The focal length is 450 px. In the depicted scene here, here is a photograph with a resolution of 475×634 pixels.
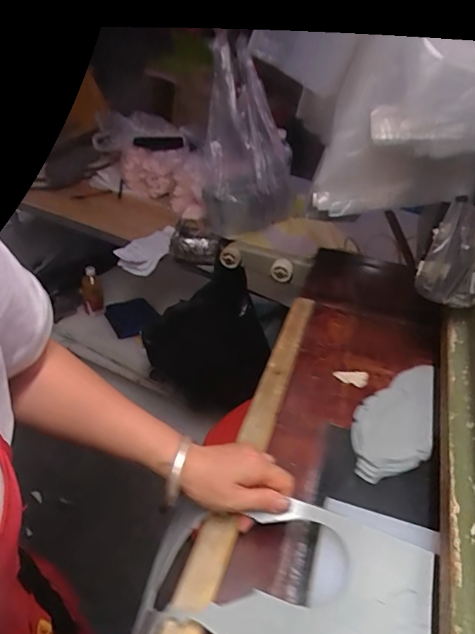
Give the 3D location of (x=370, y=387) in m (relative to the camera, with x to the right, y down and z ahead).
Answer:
(0.180, 0.095, 0.617)

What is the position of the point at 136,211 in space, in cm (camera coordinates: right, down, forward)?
(-30.4, -31.7, 136.6)

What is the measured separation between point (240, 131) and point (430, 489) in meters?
0.905

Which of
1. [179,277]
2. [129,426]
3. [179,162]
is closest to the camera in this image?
[129,426]

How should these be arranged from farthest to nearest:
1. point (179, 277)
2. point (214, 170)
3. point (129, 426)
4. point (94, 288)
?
point (179, 277), point (94, 288), point (214, 170), point (129, 426)

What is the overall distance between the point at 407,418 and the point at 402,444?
4.1cm

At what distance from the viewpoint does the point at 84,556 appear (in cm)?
124.3

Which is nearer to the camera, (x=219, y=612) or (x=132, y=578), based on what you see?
(x=219, y=612)

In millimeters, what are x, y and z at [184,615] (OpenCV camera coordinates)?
(-43, 243, 371)

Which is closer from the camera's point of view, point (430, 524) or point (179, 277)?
point (430, 524)

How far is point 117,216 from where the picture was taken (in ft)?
4.525

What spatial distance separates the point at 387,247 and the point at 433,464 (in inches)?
26.90

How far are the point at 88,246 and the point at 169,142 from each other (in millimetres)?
416

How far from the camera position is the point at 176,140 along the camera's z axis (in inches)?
53.73

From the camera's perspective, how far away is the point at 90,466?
4.241 feet

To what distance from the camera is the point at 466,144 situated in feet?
1.740

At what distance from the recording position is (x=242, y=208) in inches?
47.71

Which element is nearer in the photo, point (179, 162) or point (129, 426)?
point (129, 426)

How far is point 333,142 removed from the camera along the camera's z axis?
0.584m

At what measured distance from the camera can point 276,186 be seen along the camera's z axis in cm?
117.3

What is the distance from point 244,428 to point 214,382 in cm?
58.5

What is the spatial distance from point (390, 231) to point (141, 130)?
81.1 centimetres

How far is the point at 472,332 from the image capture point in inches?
21.69
